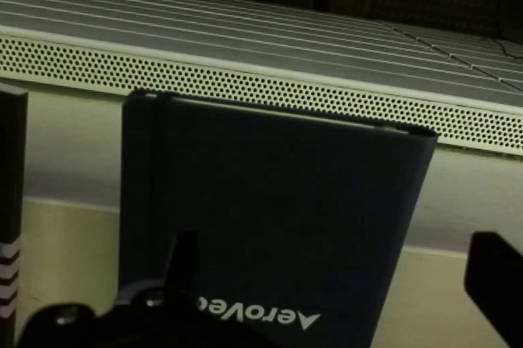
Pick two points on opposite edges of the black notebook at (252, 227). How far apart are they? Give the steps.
True size ≈ 13.8 cm
Endpoints: (121, 211), (401, 246)
Apparent size = sqrt((401 - 121)^2 + (246 - 211)^2) = 282 px
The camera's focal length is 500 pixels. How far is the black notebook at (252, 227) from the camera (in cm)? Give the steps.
Depth = focal length * true size / apparent size = 500 * 13.8 / 282 = 24.5 cm
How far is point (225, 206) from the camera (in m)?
0.24
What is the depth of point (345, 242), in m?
0.24
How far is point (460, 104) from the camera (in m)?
0.42
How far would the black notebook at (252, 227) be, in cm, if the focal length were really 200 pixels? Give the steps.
Depth = focal length * true size / apparent size = 200 * 13.8 / 282 = 9.8 cm
